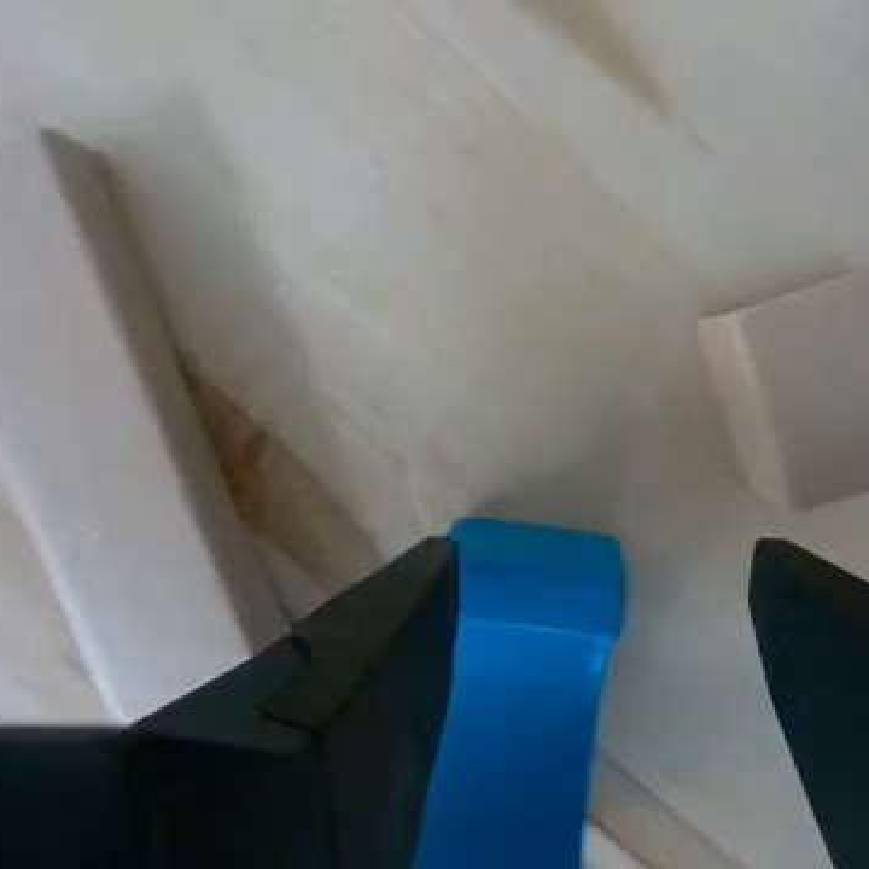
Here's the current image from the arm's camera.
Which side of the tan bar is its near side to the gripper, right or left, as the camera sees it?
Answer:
right
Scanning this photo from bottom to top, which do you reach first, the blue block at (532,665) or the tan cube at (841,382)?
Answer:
the blue block
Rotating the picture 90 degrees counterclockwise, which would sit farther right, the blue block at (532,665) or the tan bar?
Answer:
the blue block
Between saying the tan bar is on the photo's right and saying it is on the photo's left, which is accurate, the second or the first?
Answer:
the second
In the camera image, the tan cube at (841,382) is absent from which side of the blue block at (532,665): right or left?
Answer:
left
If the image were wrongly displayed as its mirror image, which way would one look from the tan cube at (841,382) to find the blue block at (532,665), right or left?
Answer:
right
